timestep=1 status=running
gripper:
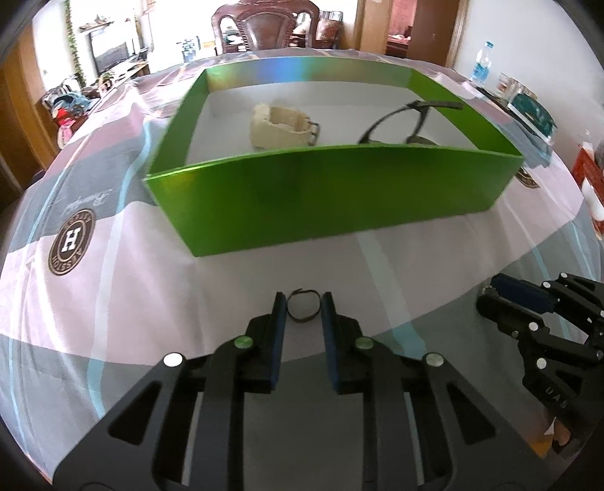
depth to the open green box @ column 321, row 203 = 12.6 cm
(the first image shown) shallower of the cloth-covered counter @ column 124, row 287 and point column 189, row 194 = point column 189, row 194
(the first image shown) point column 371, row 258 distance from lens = 15.1 cm
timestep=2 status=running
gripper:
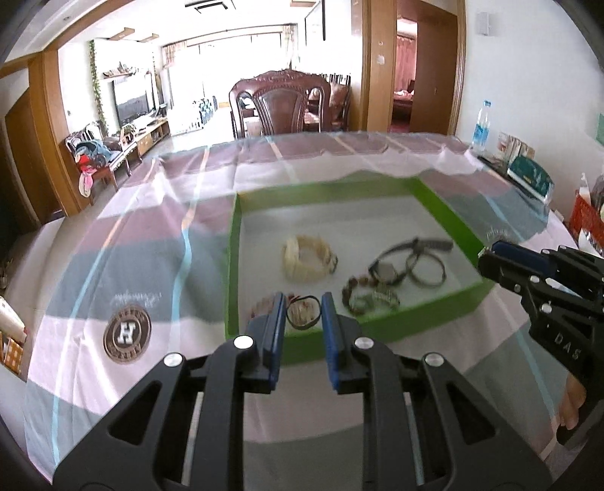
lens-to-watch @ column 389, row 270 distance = 27.5 cm
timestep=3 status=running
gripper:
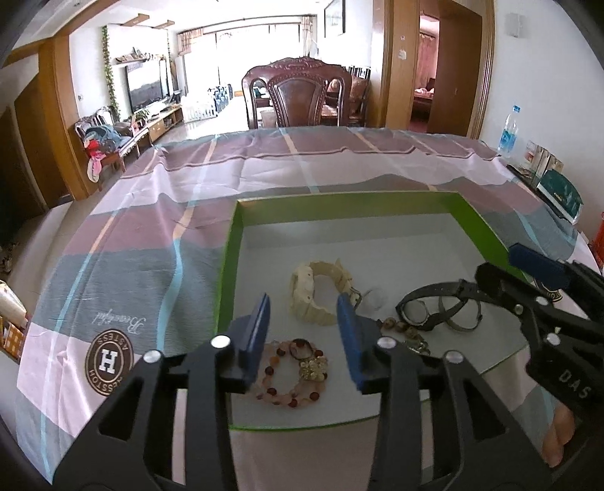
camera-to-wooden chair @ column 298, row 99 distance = 82.5 cm
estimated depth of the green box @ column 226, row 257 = 17.7 cm
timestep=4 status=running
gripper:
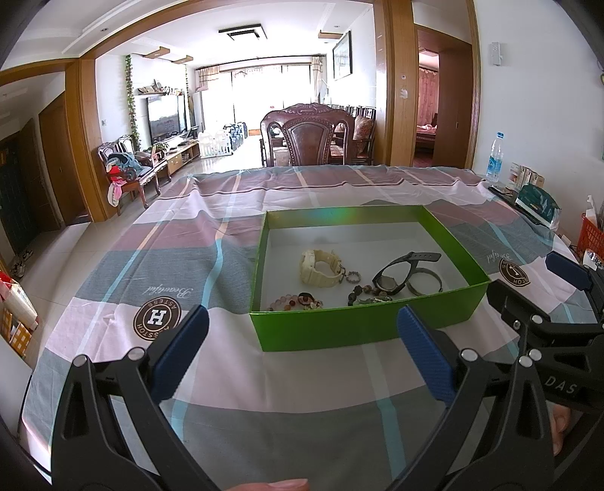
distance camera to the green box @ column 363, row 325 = 21.6 cm
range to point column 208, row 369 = 21.4 cm
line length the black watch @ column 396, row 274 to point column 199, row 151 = 519.2 cm
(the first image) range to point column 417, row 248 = 15.6 cm
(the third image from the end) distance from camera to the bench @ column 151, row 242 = 33.2 cm
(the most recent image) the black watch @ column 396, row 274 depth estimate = 33.2 cm
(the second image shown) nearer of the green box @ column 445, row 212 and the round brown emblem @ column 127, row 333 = the round brown emblem
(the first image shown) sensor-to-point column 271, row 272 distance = 14.3 cm
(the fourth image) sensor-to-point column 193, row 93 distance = 445.5 cm
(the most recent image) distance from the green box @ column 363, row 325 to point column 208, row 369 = 17.5 cm
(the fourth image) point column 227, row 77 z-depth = 444.7 cm
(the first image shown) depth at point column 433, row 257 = 15.2 cm
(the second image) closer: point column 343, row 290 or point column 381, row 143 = point column 343, row 290
